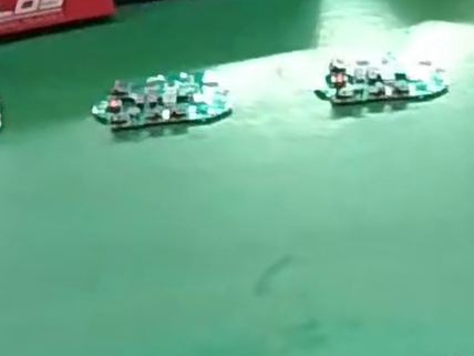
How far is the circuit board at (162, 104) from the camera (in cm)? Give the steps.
Opposite edges: (91, 108), (228, 95)
Actual size ≈ 10.1 cm
Size in the image = √((228 - 91)² + (108 - 95)²) = 138 px
Focal length ≈ 760 px
Depth = focal length × actual size / size in the image = 760 × 10.1 / 138 = 55.6 cm
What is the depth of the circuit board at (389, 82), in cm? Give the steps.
Opposite edges: (314, 90), (447, 88)
Actual size ≈ 10.0 cm
Size in the image = √((447 - 314)² + (90 - 88)²) = 133 px
Depth = focal length × actual size / size in the image = 760 × 10.0 / 133 = 57.1 cm
